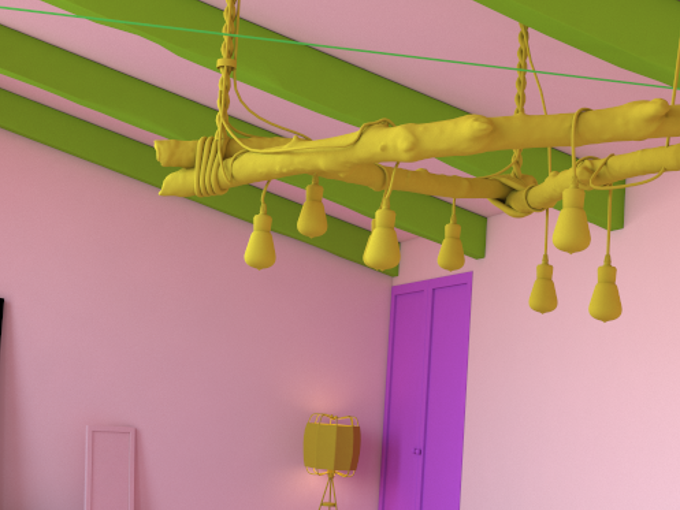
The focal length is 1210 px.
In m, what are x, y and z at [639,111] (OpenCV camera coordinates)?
(0.80, -0.38, 3.30)

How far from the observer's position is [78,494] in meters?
9.29

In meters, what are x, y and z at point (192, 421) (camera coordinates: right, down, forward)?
(-1.18, 1.33, 9.61)

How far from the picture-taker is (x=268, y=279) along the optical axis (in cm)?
990

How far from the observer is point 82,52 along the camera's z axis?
7649mm

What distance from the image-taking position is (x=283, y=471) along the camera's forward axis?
9.79 meters

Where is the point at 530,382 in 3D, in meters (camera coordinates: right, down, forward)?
(1.18, 0.79, 7.60)

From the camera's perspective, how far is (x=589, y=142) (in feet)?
11.1

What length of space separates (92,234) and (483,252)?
3.13m

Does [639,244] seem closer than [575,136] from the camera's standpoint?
No

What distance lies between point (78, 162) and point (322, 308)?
7.56 ft

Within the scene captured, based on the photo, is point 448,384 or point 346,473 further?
point 346,473

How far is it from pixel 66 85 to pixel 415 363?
3.57 metres

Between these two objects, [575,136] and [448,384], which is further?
[448,384]

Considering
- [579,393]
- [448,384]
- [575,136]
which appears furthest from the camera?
[448,384]

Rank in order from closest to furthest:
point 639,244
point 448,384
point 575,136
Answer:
point 575,136 < point 639,244 < point 448,384

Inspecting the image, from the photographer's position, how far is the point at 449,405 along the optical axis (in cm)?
883

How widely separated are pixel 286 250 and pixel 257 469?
1.80 metres

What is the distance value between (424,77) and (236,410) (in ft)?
14.2

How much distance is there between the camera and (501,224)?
27.0ft

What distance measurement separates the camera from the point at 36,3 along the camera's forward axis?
6975 mm

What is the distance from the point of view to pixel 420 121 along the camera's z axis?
21.0ft

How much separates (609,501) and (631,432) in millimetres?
420
